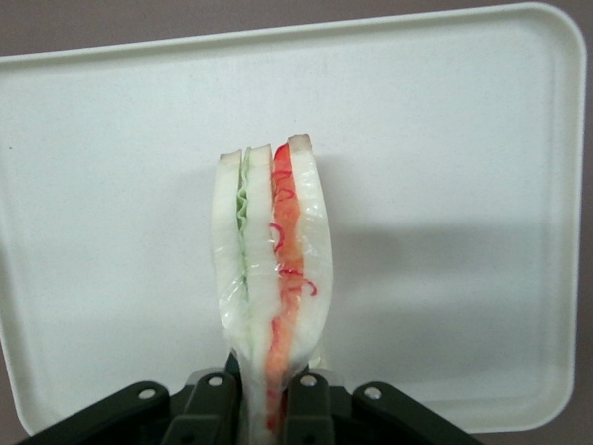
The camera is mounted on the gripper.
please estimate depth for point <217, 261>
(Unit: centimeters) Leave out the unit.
14.3
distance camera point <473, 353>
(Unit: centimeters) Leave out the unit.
25.6
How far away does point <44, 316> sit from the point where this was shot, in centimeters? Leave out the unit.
26.8
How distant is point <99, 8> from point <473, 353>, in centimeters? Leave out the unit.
32.3
